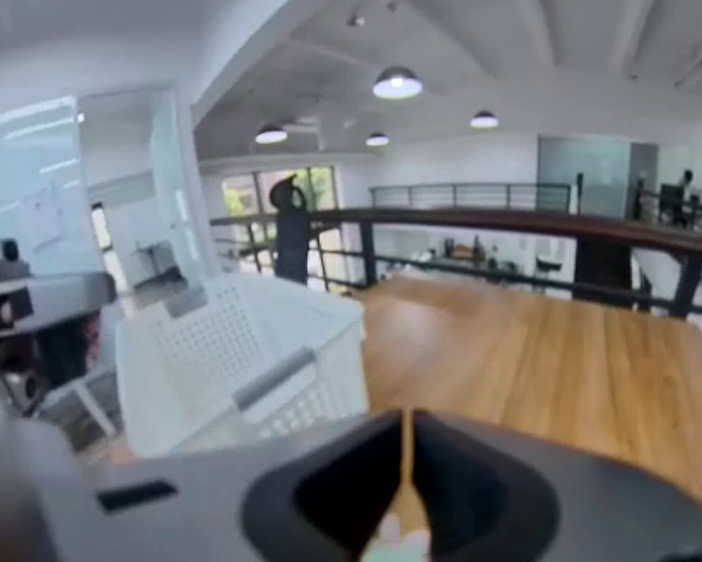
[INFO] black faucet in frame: N
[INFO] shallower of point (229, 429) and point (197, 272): point (229, 429)
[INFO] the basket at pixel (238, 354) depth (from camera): 0.52 m
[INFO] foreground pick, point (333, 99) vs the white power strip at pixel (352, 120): not in view
